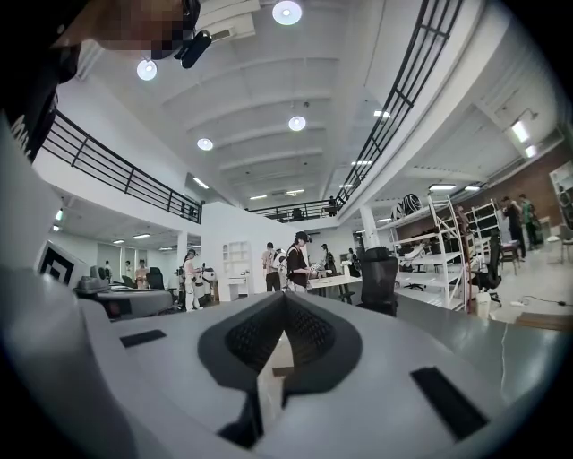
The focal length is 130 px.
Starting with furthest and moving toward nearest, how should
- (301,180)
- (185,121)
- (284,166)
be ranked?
(301,180), (284,166), (185,121)

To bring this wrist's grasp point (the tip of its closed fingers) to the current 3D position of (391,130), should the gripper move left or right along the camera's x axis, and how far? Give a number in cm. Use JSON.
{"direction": "right", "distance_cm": 218.0}

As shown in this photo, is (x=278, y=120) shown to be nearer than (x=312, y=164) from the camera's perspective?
Yes

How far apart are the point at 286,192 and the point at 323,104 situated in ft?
17.191

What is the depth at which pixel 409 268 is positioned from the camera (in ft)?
8.815

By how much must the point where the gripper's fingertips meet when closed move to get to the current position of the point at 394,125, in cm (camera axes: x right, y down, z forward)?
(212.5, -206.3, 175.8)

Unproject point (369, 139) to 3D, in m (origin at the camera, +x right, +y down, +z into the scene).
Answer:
(1.876, -1.997, 2.498)

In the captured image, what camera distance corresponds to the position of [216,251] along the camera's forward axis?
13.715ft

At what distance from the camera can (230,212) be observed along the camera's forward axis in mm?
4511

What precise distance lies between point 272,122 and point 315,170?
344.7 centimetres

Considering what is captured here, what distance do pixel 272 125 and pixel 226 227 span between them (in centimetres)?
394.9

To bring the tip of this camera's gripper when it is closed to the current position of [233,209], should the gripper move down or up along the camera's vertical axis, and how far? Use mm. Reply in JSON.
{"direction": "up", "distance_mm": 657}

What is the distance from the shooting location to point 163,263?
5.553 metres

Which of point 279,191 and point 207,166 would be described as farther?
point 279,191

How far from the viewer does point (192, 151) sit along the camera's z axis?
4.235 m

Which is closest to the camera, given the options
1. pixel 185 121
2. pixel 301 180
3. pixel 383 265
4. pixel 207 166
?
pixel 383 265

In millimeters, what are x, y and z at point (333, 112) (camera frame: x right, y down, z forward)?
(1522, -3768, 3548)

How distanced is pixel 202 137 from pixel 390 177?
5.956 meters

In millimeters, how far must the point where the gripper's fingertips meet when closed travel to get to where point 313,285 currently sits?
1844

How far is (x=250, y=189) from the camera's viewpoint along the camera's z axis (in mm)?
7781

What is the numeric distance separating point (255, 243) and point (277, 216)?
7.313ft

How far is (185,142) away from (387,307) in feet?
22.220

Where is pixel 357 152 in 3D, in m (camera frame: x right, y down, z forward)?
(3.075, -3.226, 5.095)

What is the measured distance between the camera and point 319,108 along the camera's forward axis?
11.722 feet

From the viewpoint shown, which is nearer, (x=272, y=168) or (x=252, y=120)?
(x=252, y=120)

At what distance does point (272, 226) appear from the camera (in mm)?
4314

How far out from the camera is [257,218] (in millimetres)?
4381
